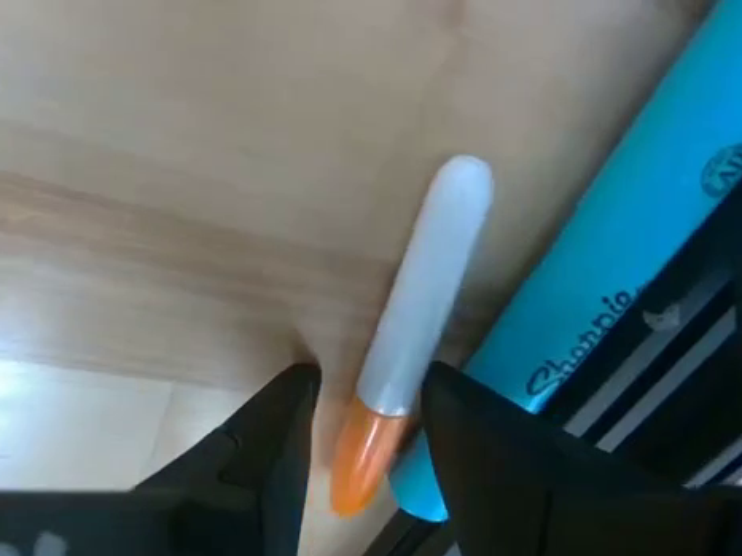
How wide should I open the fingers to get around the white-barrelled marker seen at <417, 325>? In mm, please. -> 12
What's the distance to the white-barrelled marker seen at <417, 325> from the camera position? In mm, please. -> 94
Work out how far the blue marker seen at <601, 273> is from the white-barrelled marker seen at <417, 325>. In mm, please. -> 31
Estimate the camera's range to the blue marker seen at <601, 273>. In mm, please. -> 84
